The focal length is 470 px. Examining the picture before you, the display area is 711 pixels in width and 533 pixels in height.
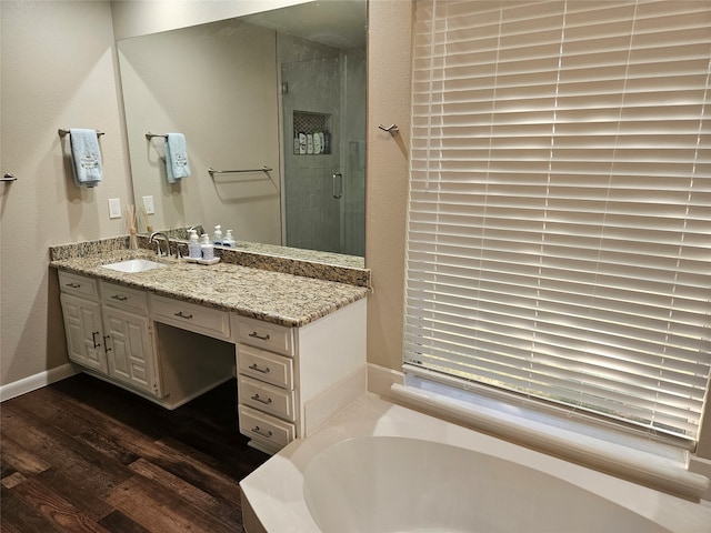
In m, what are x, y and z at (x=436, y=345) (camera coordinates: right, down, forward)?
(0.37, 0.37, 2.19)

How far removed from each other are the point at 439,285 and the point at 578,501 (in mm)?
973

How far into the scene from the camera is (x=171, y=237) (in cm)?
309

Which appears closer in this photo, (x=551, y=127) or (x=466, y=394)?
(x=551, y=127)

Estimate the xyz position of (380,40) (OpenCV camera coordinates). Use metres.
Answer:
(0.11, -0.98, 2.04)

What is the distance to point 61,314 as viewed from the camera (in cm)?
296

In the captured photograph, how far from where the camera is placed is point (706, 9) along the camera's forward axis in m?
1.45

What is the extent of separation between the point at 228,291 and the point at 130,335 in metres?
0.76

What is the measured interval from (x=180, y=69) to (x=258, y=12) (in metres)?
0.74

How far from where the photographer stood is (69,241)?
2.92m

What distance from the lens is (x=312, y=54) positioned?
7.68 ft

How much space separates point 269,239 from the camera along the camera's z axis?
2.71 metres

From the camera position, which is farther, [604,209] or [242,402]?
[242,402]

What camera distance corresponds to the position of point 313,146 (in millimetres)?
2426

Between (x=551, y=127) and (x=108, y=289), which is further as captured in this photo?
(x=108, y=289)

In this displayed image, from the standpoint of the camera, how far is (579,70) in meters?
1.66

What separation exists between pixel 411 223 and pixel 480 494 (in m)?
1.17

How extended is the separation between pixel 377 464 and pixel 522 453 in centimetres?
60

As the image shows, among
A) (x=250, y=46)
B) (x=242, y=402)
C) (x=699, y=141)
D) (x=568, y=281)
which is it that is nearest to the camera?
(x=699, y=141)

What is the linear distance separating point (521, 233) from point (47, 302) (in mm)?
2758

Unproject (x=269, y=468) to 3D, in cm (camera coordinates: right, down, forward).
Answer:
(-33, 78, 183)

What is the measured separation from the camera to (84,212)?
2.97 m

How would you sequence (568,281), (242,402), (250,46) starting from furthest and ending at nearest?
(250,46)
(242,402)
(568,281)
